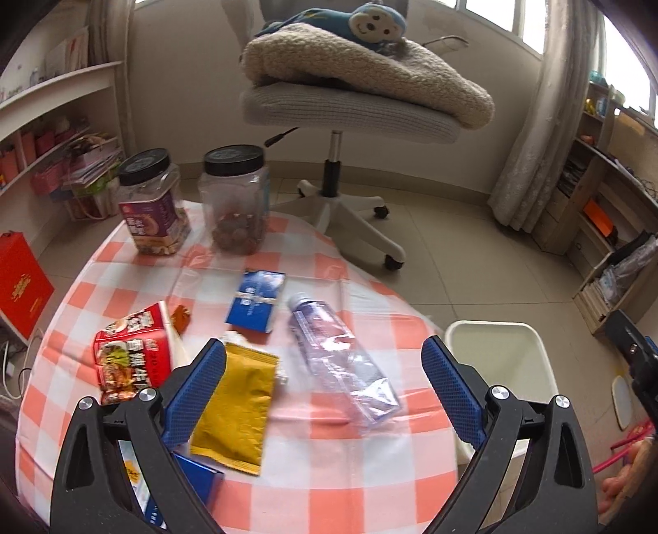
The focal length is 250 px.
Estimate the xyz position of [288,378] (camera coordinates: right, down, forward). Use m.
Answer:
(-0.040, 0.121, 0.268)

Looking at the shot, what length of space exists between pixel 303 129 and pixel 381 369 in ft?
3.63

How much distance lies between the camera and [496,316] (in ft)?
2.32

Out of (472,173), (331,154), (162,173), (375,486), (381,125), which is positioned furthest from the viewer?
(472,173)

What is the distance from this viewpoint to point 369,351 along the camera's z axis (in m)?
0.30

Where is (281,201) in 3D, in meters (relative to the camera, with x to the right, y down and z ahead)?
(-0.183, -0.301, 1.043)

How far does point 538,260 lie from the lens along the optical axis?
1.00 m

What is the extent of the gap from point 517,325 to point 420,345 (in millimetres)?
210

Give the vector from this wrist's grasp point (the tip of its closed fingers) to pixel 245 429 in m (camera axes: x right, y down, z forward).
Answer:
(-0.077, 0.120, 0.074)

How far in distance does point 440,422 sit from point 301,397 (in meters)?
0.17

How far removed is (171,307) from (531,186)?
147.2 centimetres

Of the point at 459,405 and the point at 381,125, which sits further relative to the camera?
the point at 381,125

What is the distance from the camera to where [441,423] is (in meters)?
0.23

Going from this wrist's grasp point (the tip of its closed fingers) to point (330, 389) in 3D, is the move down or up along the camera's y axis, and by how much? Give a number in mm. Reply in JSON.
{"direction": "down", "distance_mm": 93}

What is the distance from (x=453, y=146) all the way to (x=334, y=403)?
1323mm

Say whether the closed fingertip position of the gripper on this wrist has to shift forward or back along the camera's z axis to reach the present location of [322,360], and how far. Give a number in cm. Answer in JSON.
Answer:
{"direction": "forward", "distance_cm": 11.3}

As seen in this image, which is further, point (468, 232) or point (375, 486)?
point (468, 232)

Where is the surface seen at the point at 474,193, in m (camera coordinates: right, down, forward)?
(0.876, -0.458, 1.234)

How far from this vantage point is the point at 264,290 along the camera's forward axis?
12.91 inches

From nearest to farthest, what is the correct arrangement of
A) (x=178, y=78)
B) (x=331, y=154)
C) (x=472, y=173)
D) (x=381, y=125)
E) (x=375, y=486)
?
(x=375, y=486) → (x=381, y=125) → (x=331, y=154) → (x=178, y=78) → (x=472, y=173)

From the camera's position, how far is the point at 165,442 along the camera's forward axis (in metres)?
0.05

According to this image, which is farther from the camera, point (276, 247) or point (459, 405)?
point (276, 247)

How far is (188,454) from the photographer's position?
0.18m

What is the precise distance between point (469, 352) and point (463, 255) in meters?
0.67

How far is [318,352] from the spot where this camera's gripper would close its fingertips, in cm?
12.7

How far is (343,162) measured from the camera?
1174mm

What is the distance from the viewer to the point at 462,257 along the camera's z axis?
90.4 centimetres
